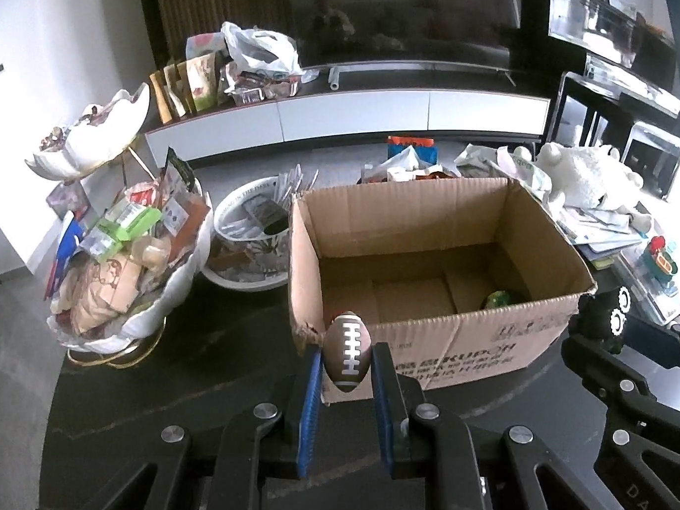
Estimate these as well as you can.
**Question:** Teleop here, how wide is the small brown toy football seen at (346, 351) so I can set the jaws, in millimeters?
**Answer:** Roughly 19 mm.

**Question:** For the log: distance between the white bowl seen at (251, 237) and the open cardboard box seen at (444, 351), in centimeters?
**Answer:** Roughly 26.3 cm.

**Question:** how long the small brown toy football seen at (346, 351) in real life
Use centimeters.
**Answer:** Roughly 3.2 cm.

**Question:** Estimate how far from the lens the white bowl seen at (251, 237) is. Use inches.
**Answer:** Roughly 14.3 in.

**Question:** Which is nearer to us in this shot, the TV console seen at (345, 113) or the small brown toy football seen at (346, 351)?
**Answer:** The small brown toy football.

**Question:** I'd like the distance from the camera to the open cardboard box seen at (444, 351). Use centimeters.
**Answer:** Roughly 21.2 cm.

